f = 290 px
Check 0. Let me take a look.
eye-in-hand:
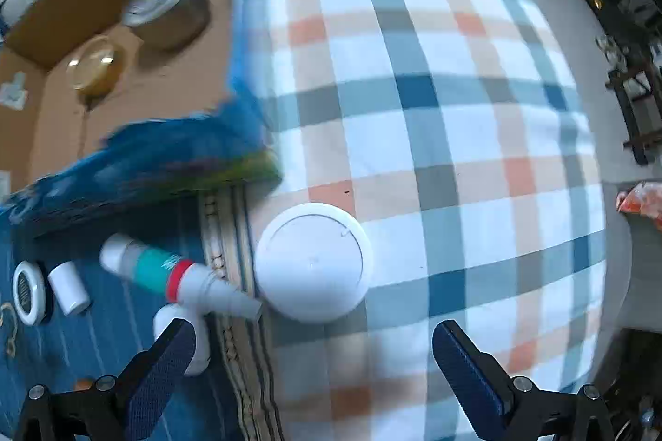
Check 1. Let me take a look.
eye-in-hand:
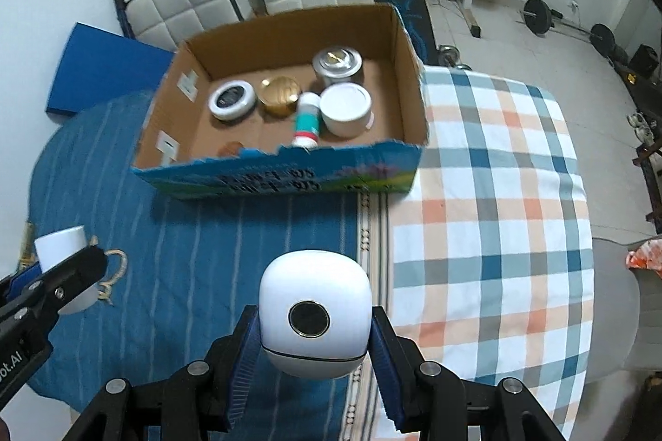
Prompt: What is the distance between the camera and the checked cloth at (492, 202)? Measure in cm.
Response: 29.9 cm.

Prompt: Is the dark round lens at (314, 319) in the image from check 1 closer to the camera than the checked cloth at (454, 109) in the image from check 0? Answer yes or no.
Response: Yes.

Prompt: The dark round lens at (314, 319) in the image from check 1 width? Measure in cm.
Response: 1.5 cm.

